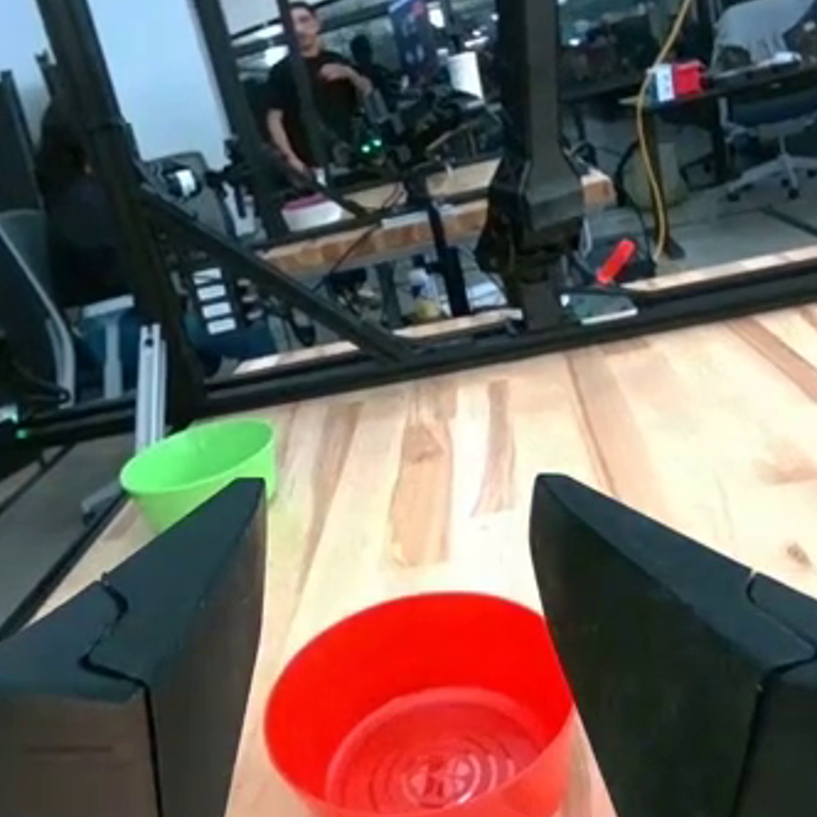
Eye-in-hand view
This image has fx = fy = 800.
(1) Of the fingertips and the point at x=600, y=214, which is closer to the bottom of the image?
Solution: the fingertips
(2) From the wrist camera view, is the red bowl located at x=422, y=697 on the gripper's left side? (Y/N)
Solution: N
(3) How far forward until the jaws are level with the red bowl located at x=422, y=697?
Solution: roughly 19.0 cm
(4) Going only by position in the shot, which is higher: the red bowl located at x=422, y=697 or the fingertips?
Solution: the fingertips
